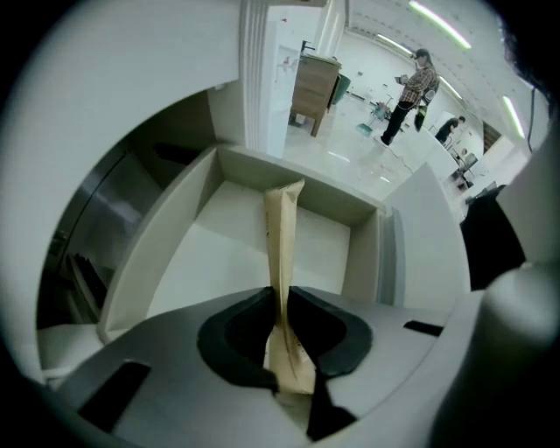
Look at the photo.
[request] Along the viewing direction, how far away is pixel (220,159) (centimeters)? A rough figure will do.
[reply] Looks like 16 centimeters.
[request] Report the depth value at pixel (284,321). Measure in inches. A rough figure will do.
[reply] Approximately 4 inches.
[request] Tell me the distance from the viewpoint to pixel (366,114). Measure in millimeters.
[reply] The depth is 2237 millimeters.
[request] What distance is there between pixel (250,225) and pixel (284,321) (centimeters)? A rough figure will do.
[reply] About 12 centimeters.
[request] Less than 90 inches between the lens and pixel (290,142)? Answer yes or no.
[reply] yes
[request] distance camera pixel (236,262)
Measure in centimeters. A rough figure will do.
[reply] Estimated at 15 centimeters.
